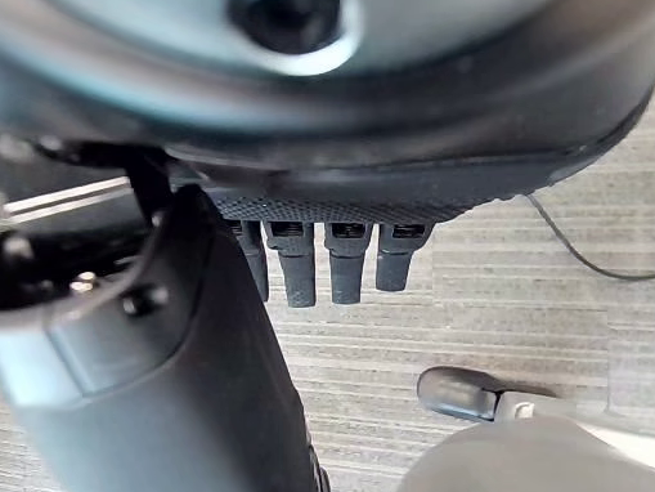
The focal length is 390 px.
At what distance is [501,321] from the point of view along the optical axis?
0.596 m

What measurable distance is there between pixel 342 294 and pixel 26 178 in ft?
0.491

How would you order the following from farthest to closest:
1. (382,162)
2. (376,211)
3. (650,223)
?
1. (650,223)
2. (376,211)
3. (382,162)

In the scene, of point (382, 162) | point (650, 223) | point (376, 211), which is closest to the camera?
point (382, 162)

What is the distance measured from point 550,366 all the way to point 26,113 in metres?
0.676

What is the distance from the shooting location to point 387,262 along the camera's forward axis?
17.4 centimetres

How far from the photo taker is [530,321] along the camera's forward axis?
0.583 m

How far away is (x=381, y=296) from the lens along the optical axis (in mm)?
653

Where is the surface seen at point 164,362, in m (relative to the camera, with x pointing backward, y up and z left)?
(-0.050, -0.015, 0.021)

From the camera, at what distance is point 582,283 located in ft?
1.847

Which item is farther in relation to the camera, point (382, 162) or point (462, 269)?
point (462, 269)

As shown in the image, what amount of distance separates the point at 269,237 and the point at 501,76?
0.096 metres

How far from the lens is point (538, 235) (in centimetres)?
58.0

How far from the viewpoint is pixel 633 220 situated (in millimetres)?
545

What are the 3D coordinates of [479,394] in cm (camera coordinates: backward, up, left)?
(-58.5, -22.7, -23.2)

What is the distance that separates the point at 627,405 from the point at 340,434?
17.49 inches

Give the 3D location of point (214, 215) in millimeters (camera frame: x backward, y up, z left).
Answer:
(-65, 5, 19)

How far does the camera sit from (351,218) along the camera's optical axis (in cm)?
8.9

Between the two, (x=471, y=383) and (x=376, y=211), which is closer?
(x=376, y=211)

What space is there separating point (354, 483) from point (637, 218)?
616mm

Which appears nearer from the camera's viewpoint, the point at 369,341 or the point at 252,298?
the point at 252,298

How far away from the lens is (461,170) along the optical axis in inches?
2.58

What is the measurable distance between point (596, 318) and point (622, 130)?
0.616m
